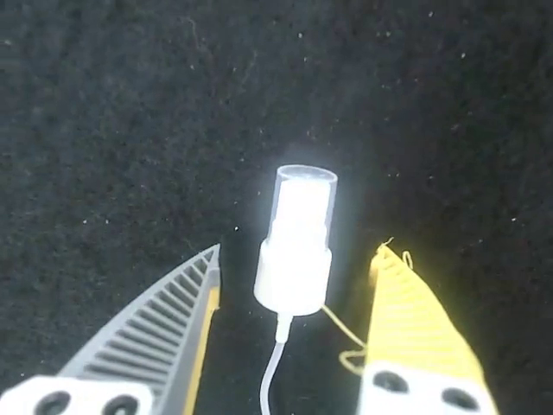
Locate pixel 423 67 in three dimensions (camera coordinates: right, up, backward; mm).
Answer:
(43, 37, -109)

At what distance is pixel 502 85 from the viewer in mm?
111

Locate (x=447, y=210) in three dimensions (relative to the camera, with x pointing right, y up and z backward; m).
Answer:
(0.057, -0.002, -0.125)

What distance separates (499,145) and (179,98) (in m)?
0.095

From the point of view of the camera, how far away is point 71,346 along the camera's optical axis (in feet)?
0.460

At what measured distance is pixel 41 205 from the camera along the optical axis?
120 mm

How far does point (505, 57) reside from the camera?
10.8cm

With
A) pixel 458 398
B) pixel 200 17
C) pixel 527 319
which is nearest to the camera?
pixel 458 398

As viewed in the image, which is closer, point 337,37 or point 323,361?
point 337,37

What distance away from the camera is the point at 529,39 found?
0.107m

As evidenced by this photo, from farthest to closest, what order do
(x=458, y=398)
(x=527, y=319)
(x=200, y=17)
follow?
(x=527, y=319) > (x=200, y=17) > (x=458, y=398)

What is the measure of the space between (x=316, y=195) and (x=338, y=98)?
0.029m

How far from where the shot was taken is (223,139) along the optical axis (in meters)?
0.115

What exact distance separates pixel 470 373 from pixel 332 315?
0.064 meters

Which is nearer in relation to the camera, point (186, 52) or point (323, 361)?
point (186, 52)

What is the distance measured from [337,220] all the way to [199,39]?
0.066 meters

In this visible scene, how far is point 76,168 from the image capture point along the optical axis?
0.116 m

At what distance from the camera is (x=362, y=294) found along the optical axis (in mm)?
135

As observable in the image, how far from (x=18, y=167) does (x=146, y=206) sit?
3.8 centimetres

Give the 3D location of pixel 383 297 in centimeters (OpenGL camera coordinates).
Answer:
(3.0, -2.5, -10.3)

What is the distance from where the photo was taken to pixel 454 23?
0.105 metres

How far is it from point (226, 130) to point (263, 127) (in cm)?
1.1

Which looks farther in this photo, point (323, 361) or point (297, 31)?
point (323, 361)
